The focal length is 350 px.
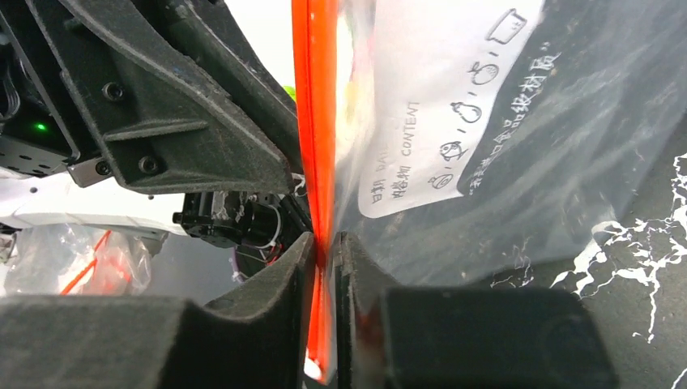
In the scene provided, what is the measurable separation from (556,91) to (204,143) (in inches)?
13.13

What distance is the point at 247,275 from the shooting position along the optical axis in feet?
1.765

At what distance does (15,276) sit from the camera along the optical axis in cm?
72.6

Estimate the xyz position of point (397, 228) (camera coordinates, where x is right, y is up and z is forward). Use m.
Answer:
(0.060, -0.034, 0.396)

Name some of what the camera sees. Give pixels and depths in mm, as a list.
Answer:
- zipper [316,121]: 106 mm

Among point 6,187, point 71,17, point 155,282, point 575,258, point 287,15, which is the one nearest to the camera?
point 71,17

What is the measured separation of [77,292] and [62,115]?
75.2 cm

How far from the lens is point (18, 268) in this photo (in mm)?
728

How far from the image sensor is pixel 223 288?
22.37 inches

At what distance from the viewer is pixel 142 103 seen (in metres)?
0.135

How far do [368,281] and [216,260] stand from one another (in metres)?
0.565

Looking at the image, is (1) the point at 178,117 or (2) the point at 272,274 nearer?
(2) the point at 272,274

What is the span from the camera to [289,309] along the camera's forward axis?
7.9cm

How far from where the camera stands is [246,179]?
4.82 inches

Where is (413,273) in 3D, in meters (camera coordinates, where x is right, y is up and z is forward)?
(0.073, -0.079, 0.371)

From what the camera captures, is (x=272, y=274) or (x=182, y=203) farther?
(x=182, y=203)

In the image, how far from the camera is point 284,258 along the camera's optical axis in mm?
111
